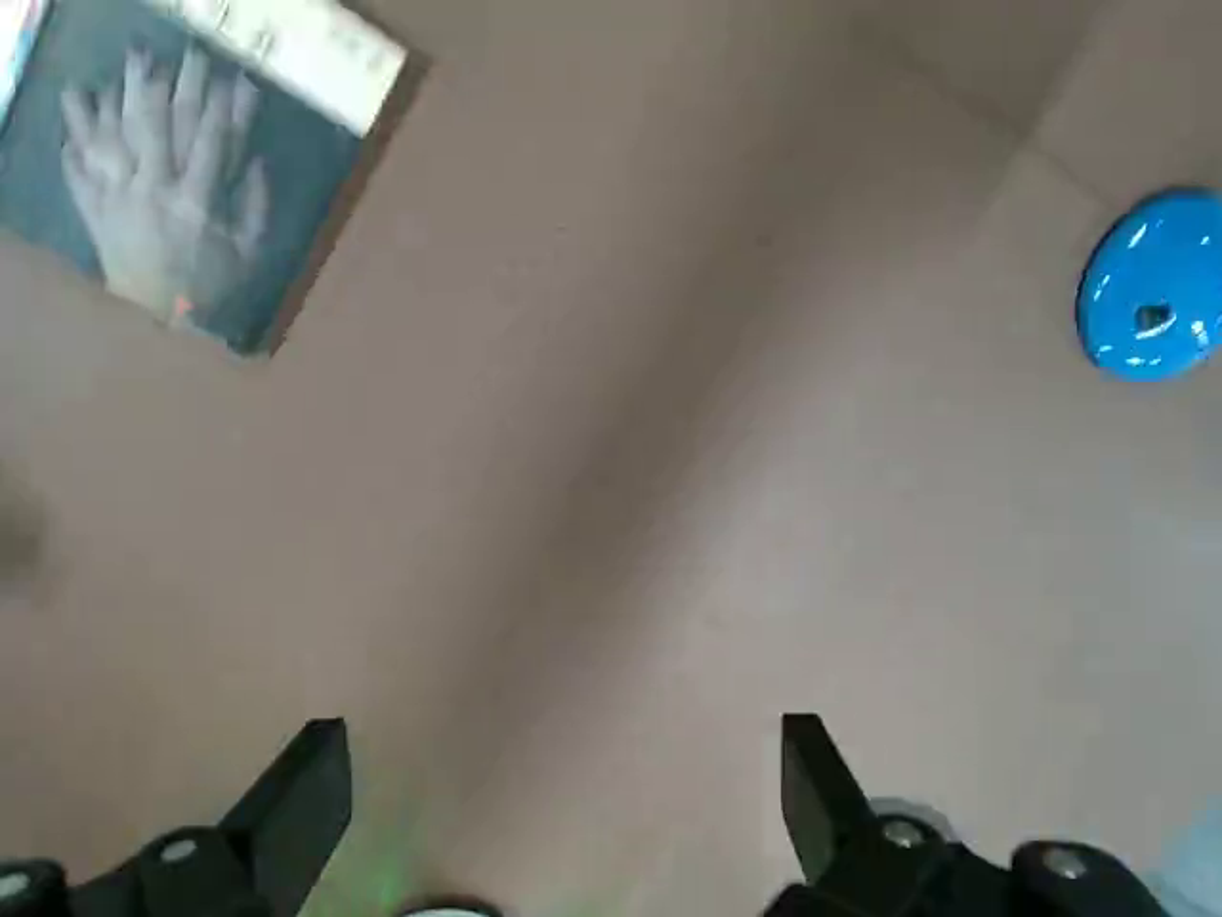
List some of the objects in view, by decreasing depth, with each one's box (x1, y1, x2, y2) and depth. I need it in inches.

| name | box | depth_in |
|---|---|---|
| blue round lid | [1077, 189, 1222, 380] | 21.1 |
| book | [0, 0, 422, 355] | 16.9 |

